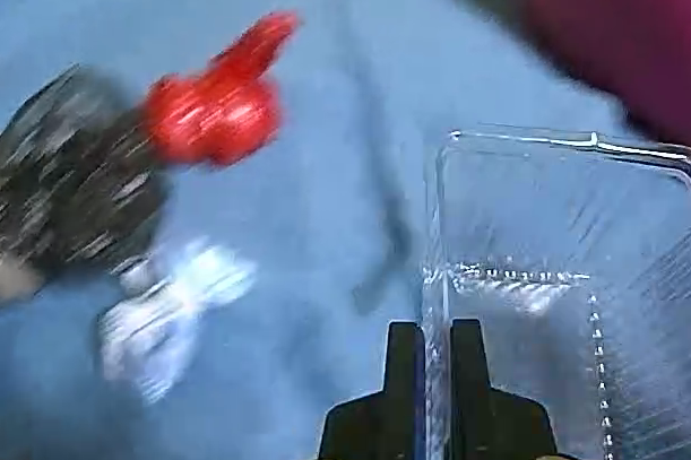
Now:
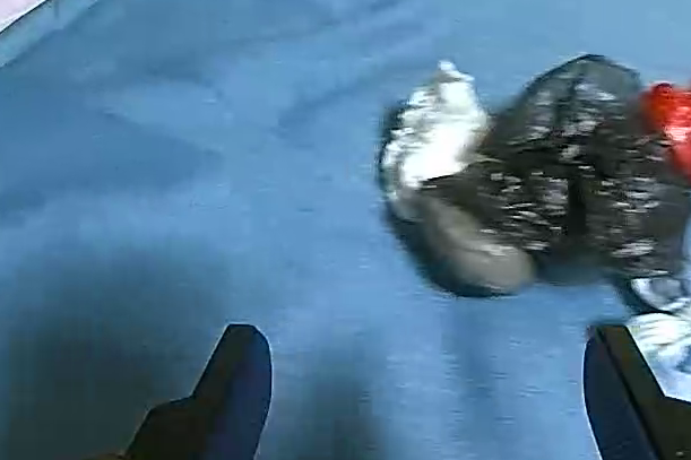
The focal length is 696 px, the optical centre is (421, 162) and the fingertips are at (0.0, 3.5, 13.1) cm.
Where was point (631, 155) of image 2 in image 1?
[107, 158]
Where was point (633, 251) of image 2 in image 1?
[93, 248]
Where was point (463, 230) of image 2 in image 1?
out of view
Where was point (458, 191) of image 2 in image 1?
out of view
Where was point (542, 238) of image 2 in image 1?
[33, 247]
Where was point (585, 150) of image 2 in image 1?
[62, 163]
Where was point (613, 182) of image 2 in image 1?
[87, 187]
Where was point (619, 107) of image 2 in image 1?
[99, 116]
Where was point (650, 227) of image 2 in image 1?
[123, 221]
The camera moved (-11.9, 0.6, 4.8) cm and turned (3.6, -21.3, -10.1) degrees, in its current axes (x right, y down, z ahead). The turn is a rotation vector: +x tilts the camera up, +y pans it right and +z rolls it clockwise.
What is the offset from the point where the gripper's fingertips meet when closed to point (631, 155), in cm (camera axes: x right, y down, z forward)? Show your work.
Match in image 1: (107, 158)
Lens distortion: too large to triangulate
Depth ~ 28.4 cm
Right of the camera ~ 8.8 cm
Down from the camera ~ -0.3 cm
Offset = (right, down, depth) - fingertips = (8.8, -0.3, 28.4) - (0.0, 3.5, 13.1) = (8.8, -3.8, 15.3) cm
Would closing now pinch that exact spot? no
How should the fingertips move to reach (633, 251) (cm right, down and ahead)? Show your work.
Match in image 1: (93, 248)
Lens distortion: too large to triangulate
Depth ~ 26.1 cm
Right of the camera ~ 8.3 cm
Down from the camera ~ 3.5 cm
Offset = (right, down, depth) - fingertips = (8.3, 3.5, 26.1) - (0.0, 3.5, 13.1) = (8.3, 0.0, 13.0) cm
Would closing now pinch that exact spot? no
